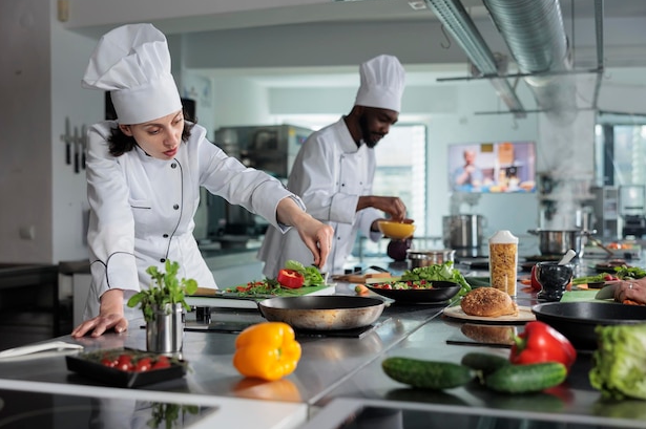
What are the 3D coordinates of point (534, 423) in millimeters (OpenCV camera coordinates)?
(295, 292, 1062)

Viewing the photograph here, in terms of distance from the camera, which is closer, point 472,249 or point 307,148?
point 307,148

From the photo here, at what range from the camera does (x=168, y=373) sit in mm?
1310

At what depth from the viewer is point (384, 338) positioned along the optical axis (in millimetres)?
1754

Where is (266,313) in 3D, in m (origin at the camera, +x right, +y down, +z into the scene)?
(-0.13, 0.23, 1.80)

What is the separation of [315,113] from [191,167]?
956 cm

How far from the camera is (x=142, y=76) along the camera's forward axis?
92.8 inches

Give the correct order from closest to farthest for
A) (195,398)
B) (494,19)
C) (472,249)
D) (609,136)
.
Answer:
(195,398) < (494,19) < (472,249) < (609,136)

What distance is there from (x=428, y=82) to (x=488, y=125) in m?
1.22

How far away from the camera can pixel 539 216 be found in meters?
7.43

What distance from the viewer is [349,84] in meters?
11.8

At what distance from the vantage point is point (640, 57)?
6660 mm

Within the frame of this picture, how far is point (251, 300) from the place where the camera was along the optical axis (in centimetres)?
216

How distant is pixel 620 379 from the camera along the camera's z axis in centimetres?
115

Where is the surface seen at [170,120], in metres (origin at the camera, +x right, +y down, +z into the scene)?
(-0.48, -0.30, 2.39)

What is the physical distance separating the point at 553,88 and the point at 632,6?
96 cm

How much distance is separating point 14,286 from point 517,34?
3330 millimetres

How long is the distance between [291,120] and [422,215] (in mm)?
2745

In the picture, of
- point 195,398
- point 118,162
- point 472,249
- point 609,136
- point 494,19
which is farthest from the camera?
point 609,136

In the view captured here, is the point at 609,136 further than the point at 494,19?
Yes

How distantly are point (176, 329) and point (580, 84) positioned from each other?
6362mm

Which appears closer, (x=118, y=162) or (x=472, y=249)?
(x=118, y=162)

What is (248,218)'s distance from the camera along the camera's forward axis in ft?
26.7
